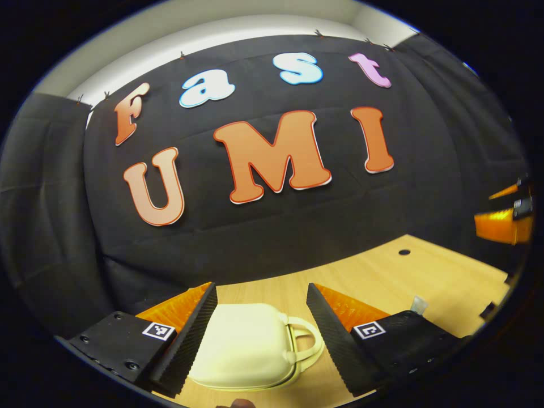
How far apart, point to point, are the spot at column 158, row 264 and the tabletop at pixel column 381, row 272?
around 38.5 inches
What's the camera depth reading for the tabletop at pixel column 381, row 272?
around 23.1 inches
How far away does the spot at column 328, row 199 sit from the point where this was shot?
around 26.7 inches
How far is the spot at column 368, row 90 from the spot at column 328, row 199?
around 24.6 inches
